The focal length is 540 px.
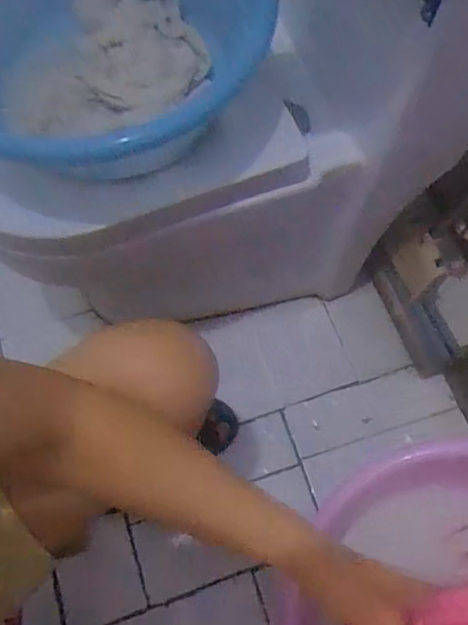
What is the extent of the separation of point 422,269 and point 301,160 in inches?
17.00

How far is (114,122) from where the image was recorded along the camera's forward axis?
0.612 meters

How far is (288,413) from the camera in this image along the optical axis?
1004mm

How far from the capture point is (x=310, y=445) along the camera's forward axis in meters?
0.976

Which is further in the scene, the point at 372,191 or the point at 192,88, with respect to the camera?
the point at 372,191

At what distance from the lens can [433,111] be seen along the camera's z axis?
62.4 centimetres

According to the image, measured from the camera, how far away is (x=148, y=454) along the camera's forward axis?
0.413m

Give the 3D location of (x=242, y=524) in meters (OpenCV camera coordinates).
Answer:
(0.006, 0.163, 0.415)

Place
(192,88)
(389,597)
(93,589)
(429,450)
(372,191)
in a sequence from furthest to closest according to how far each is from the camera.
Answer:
(93,589)
(372,191)
(192,88)
(429,450)
(389,597)

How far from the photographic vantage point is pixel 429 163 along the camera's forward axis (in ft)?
2.350

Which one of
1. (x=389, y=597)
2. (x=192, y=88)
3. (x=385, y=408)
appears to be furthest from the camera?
(x=385, y=408)

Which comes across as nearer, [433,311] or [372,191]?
[372,191]

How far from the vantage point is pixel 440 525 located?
1.880 feet

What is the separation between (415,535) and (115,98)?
0.589 meters

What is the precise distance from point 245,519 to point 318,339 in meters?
0.681

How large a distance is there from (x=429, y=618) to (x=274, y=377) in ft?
2.204

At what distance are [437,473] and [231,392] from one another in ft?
1.680

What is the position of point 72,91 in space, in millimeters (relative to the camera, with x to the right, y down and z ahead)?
(-191, -262, 640)

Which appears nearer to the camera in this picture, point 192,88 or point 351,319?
point 192,88

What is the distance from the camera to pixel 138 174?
2.021ft

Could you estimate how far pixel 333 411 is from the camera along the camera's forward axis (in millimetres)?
1009

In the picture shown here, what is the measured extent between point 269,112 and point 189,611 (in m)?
0.784

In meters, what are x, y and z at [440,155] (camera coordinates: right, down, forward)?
(0.270, -0.205, 0.702)
